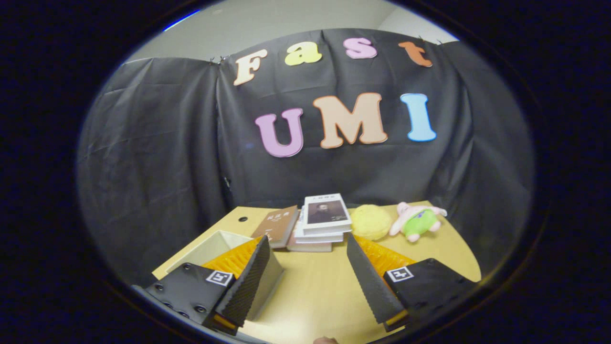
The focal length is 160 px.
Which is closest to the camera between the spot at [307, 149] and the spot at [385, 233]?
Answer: spot at [385, 233]
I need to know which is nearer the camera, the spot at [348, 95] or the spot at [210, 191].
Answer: spot at [348, 95]
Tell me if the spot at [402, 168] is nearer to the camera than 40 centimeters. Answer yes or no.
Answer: No
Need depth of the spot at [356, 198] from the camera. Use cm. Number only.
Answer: 89.5
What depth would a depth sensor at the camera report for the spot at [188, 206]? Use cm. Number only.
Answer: 76.4
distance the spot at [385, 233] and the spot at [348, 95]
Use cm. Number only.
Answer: 78.7
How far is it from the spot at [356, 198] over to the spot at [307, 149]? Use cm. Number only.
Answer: 44.3
